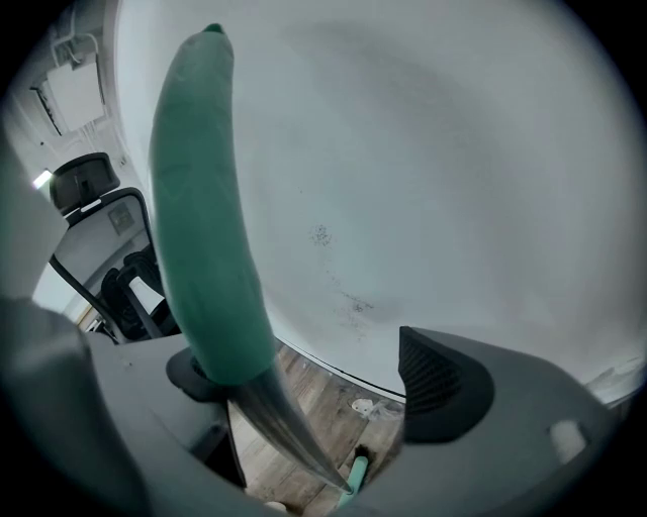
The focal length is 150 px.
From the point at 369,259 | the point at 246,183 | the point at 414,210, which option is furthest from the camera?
the point at 246,183

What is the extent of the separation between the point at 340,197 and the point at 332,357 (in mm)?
411

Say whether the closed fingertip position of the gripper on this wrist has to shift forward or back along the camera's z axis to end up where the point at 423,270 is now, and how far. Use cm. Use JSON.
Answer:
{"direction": "back", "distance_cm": 3.1}

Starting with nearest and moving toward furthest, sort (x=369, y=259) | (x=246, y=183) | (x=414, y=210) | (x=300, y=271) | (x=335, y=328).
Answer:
(x=414, y=210), (x=369, y=259), (x=246, y=183), (x=300, y=271), (x=335, y=328)

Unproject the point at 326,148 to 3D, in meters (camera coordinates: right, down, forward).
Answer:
(0.003, -0.051, 0.066)

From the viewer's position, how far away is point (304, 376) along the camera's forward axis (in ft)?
1.72

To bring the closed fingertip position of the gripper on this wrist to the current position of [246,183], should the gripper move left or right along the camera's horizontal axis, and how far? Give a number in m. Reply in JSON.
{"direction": "left", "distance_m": 0.056}

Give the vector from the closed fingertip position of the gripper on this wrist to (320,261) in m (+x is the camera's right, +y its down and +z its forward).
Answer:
(0.007, -0.047, 0.017)

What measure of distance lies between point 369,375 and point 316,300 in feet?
0.91

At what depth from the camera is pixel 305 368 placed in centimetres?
55.2

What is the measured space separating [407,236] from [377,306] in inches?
2.77

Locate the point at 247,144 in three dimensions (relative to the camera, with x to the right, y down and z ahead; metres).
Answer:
(-0.052, -0.077, 0.089)

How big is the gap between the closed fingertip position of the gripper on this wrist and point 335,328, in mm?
113

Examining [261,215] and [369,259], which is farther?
[261,215]

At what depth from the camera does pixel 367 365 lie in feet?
0.79

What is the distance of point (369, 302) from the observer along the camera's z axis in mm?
122

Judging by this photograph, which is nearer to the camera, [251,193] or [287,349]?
[251,193]

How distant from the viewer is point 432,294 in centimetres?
8.1

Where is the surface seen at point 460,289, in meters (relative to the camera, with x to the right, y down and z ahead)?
(0.079, 0.020, 0.067)

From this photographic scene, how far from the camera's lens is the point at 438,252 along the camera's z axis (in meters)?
0.07

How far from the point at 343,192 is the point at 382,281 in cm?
6.3

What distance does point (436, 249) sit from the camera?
0.214 ft

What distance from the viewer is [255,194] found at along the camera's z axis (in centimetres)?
11.8

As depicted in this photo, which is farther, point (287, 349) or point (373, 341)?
point (287, 349)

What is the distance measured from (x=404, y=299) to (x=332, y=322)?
0.12 m

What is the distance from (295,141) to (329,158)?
0.072 ft

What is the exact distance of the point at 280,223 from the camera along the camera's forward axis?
0.403 feet
